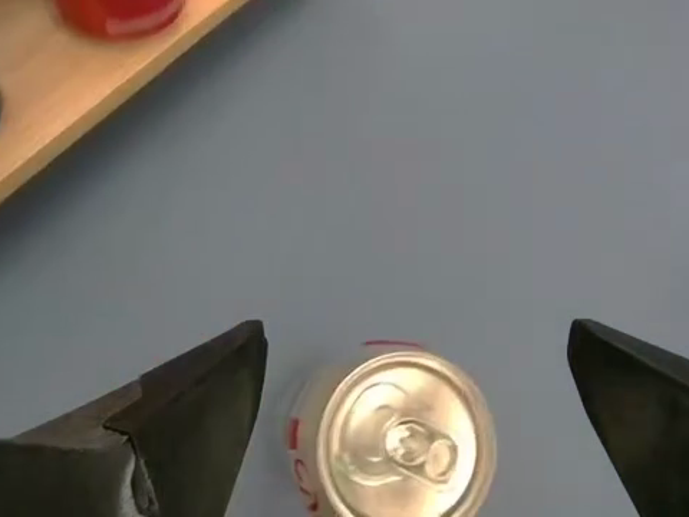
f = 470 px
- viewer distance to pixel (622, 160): 0.39 m
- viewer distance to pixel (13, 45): 0.23 m
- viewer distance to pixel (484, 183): 0.34 m
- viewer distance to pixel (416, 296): 0.29 m
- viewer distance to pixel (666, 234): 0.38 m
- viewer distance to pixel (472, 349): 0.29 m
